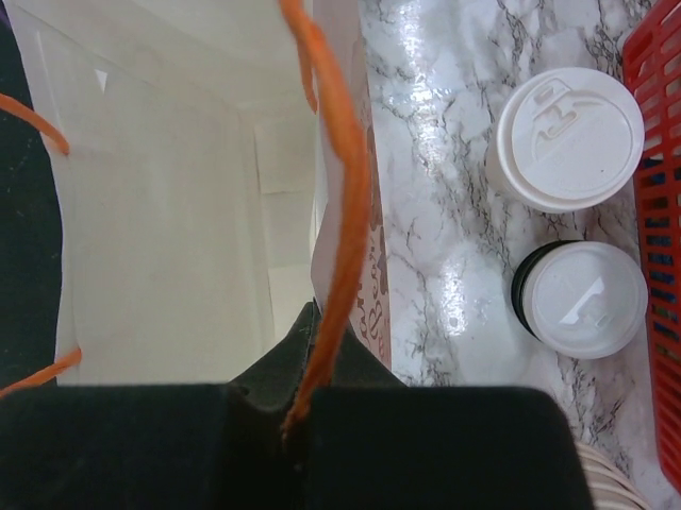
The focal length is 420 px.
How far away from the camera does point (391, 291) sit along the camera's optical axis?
1.292 feet

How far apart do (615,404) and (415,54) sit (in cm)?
36.5

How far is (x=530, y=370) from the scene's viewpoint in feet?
1.25

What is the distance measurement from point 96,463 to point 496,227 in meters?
0.38

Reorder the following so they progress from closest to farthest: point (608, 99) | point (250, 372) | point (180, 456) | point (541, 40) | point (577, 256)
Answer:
point (180, 456) < point (250, 372) < point (608, 99) < point (577, 256) < point (541, 40)

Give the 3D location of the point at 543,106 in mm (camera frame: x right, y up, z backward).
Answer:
(122, 92, -253)

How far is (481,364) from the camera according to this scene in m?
0.39

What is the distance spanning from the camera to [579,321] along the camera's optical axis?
1.102 feet

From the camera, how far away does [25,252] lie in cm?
43.8

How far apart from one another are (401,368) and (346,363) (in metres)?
0.32

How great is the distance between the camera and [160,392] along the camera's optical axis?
3.4 centimetres

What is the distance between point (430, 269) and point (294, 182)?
0.15m

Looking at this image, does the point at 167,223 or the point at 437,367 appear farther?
the point at 437,367

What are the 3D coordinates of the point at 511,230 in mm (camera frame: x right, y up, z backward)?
(151, 25, -376)

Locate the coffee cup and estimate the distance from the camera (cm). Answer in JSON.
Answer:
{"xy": [564, 139], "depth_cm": 25.8}

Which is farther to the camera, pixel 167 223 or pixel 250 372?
pixel 167 223

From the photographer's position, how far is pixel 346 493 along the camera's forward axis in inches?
1.14

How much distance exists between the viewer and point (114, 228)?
0.27 meters
